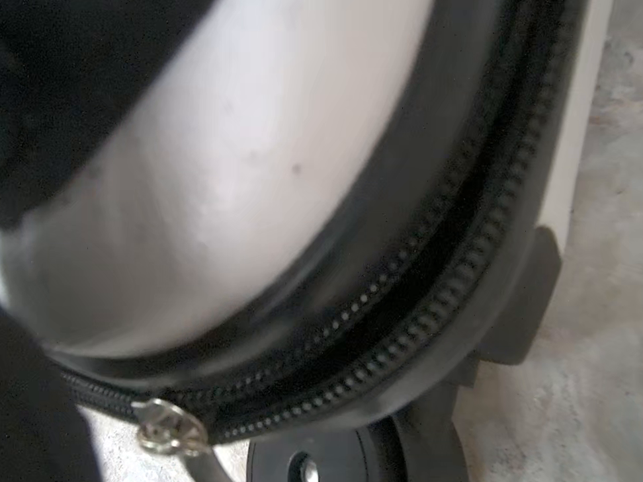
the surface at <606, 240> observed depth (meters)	0.15
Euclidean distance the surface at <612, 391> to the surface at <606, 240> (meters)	0.04
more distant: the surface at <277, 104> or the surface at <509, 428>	surface at <509, 428>
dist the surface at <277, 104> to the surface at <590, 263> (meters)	0.13
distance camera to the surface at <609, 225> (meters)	0.15
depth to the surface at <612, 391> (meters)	0.13
